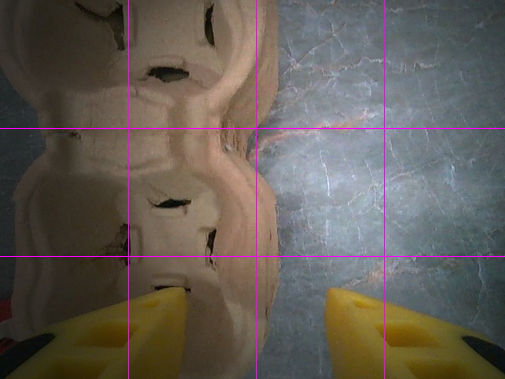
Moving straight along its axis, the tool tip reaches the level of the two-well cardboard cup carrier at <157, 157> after 4.1 cm.
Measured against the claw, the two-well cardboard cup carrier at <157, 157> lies left.
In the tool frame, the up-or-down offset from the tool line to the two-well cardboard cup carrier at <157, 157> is 3.2 cm up.
